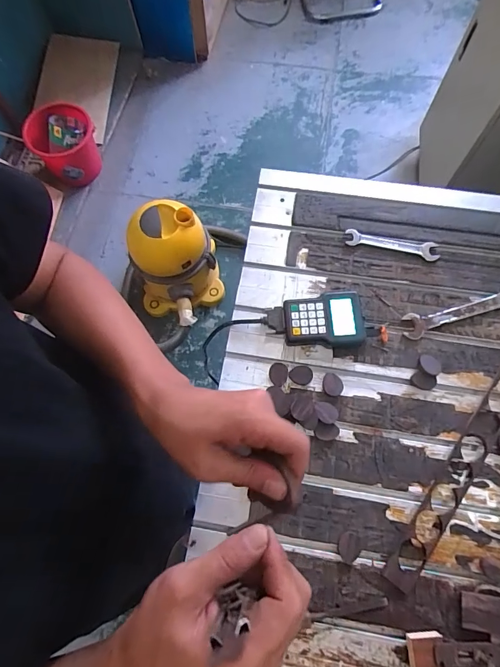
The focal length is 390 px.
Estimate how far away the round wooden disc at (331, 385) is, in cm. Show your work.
Opposite edges: (332, 372), (332, 397)
Actual span across the view ≈ 4.6 cm
Apparent span = 397 - 372 = 25 px
Depth = focal length * actual span / apparent span = 390 * 4.6 / 25 = 71.8 cm
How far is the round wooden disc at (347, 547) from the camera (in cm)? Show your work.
Opposite edges: (348, 530), (348, 565)
Actual span across the view ≈ 5.5 cm
Apparent span = 565 - 530 = 35 px
Depth = focal length * actual span / apparent span = 390 * 5.5 / 35 = 61.3 cm
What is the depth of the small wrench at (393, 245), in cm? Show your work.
Opposite edges: (345, 239), (439, 255)
Actual span across the view ≈ 20.0 cm
Apparent span = sqrt((439 - 345)^2 + (255 - 239)^2) = 95 px
Depth = focal length * actual span / apparent span = 390 * 20.0 / 95 = 82.1 cm
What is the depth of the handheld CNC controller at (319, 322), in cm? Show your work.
Opposite edges: (283, 319), (363, 319)
Actual span across the view ≈ 15.3 cm
Apparent span = 363 - 283 = 80 px
Depth = focal length * actual span / apparent span = 390 * 15.3 / 80 = 74.6 cm
